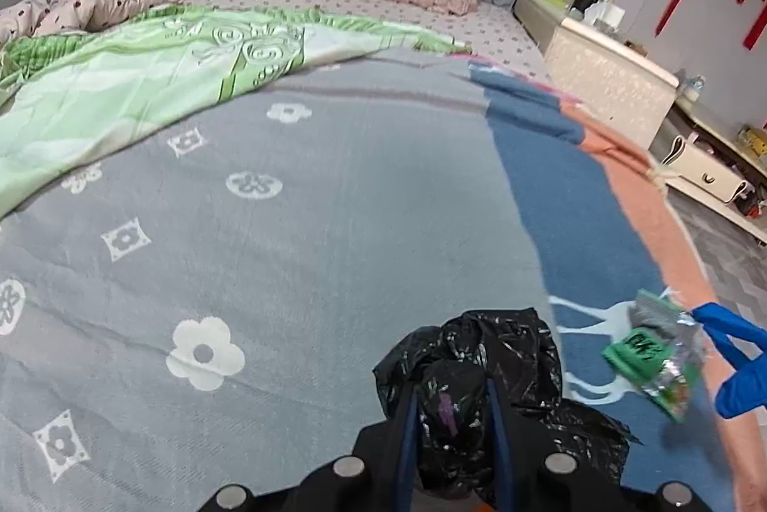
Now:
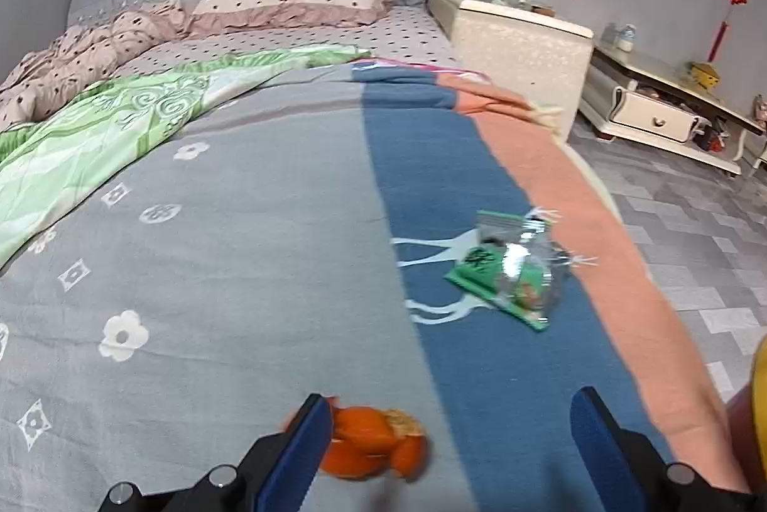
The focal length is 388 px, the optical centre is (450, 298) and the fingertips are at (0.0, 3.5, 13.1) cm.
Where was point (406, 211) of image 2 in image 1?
[560, 265]
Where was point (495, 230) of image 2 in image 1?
[659, 318]
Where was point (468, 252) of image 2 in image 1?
[629, 334]
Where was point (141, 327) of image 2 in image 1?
[233, 346]
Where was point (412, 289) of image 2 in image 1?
[571, 361]
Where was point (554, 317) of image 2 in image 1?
[692, 413]
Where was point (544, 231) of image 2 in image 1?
[694, 325]
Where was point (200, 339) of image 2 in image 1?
[321, 379]
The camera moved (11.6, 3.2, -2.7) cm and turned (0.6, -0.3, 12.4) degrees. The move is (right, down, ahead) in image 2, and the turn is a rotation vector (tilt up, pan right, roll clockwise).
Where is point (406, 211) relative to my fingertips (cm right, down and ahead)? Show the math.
Same point in image 1: (560, 265)
Lens distortion: small
Without the rotation = (560, 265) rotated by (-0.6, 0.3, -12.4) degrees = (553, 246)
Disparity in x = 553 − 406 = 147 px
Pixels from centre = 553 − 450 = 103 px
Depth = (focal length × move right − pixels from centre × move ahead) / disparity = (388 × 11.6 − 103 × (-2.7)) / 147 = (4500.8 − (-278.1)) / 147 = 4778.9 / 147 = 32.5 cm
Right of the camera ≈ -3.7 cm
Down from the camera ≈ -7.5 cm
Offset = (right, down, depth) − fingertips = (-3.7, -7.5, 32.5) − (0.0, 3.5, 13.1) = (-3.7, -11.0, 19.4) cm
Would closing now pinch that exact spot? no
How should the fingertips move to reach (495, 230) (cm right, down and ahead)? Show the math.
Same point in image 1: (659, 318)
Lens distortion: too large to triangulate
Estimated depth ≈ 27.5 cm
Right of the camera = (x − centre x) × depth / focal length = (495 − 450) × 27.5 / 388 = 3.2 cm
Down from the camera = (y − centre y) × depth / focal length = (230 − 298) × 27.5 / 388 = -4.8 cm
Offset = (right, down, depth) − fingertips = (3.2, -4.8, 27.5) − (0.0, 3.5, 13.1) = (3.2, -8.3, 14.4) cm
Would closing now pinch that exact spot? no
